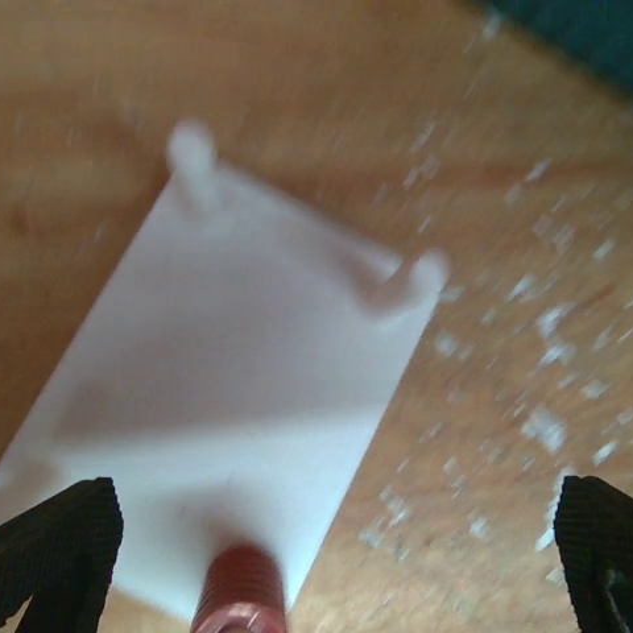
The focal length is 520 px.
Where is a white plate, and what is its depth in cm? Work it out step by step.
Pixel: (259, 356)
Edge pixels: (72, 339), (347, 488)
Span in pixels = √((347 - 72)² + (488 - 339)²) = 313 px
Actual span ≈ 12.1 cm
Distance = focal length × actual span / span in pixels = 520 × 12.1 / 313 = 20.1 cm
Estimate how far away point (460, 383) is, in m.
0.228
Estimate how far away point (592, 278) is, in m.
0.244
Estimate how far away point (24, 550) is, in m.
0.069
